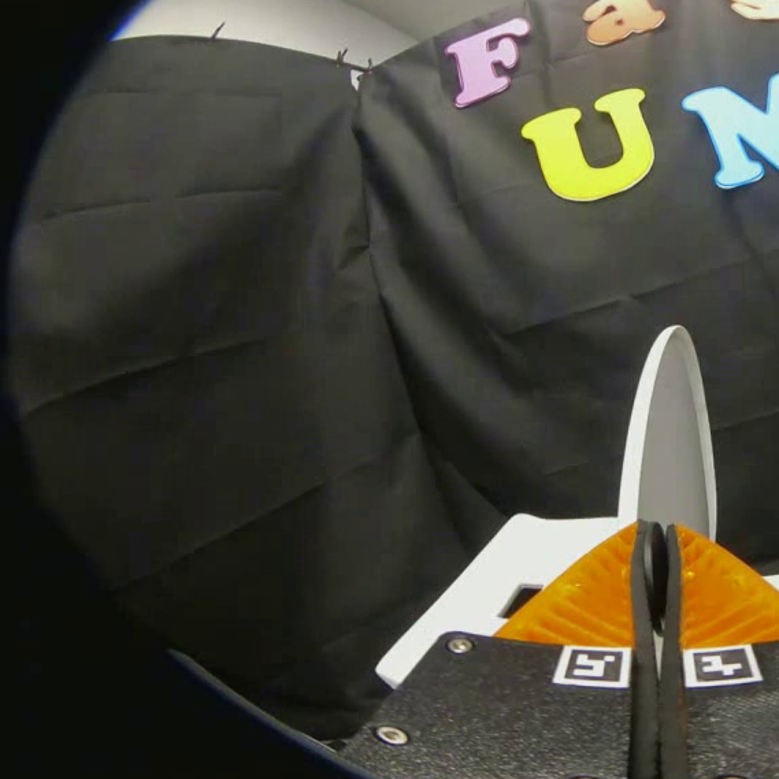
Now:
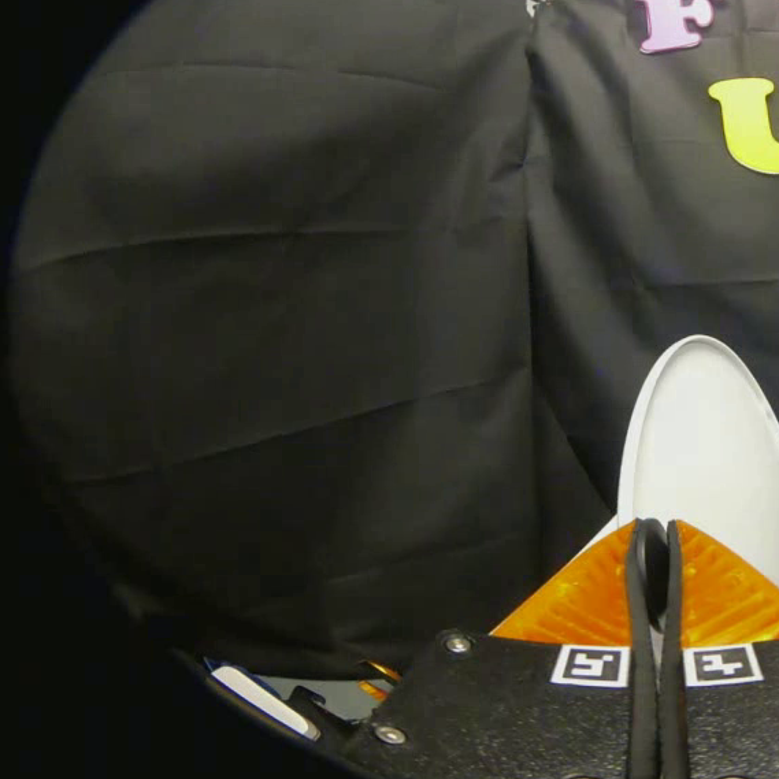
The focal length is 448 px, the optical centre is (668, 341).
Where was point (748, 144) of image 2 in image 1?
[565, 176]
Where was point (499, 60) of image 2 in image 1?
[328, 145]
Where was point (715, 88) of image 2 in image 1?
[527, 128]
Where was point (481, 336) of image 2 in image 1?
[368, 412]
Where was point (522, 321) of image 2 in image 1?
[402, 389]
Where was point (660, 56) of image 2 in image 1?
[473, 108]
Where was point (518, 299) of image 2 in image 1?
[393, 370]
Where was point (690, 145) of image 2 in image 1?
[513, 191]
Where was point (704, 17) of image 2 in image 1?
[510, 57]
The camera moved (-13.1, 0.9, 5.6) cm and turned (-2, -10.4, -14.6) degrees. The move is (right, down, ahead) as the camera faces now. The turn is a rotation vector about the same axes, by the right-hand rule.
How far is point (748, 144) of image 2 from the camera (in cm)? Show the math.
In image 1: (565, 176)
Lens distortion: too large to triangulate
Estimated depth ≈ 91.8 cm
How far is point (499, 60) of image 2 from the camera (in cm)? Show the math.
In image 1: (328, 145)
Lens distortion: too large to triangulate
Estimated depth ≈ 90.2 cm
